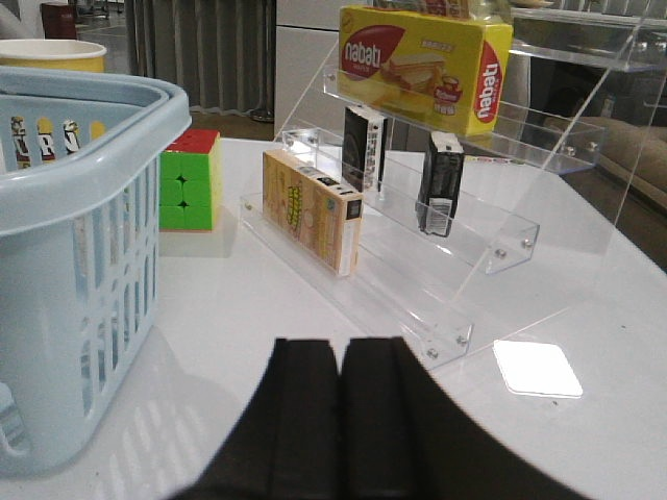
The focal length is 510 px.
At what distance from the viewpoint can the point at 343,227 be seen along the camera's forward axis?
46.7cm

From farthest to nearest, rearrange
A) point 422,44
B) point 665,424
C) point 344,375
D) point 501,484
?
point 422,44, point 665,424, point 344,375, point 501,484

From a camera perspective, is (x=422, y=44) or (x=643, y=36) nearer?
(x=643, y=36)

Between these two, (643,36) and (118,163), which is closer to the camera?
(118,163)

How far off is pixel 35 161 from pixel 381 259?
323 mm

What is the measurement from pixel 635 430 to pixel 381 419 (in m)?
0.346

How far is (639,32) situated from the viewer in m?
0.365

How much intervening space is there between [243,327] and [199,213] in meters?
0.182

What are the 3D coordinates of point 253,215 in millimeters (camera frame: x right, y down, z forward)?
(-89, -27, 598)

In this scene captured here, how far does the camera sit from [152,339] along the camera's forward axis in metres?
0.401

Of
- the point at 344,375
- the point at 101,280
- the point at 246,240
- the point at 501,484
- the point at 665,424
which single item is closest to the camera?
the point at 501,484

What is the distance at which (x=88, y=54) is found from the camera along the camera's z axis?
0.509 meters

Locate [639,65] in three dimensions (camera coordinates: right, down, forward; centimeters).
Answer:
(22.2, -12.4, 37.2)

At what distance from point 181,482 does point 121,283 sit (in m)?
0.120

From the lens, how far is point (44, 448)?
275 mm

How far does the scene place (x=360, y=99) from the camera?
552mm

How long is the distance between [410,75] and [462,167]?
13.3 cm

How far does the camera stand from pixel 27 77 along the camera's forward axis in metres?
0.366

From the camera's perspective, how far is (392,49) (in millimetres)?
495

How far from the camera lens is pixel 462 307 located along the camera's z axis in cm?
47.3

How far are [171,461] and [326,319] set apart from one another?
175 mm

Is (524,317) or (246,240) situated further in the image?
(246,240)

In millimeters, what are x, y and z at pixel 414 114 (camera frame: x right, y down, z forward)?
(80, -118, 490)
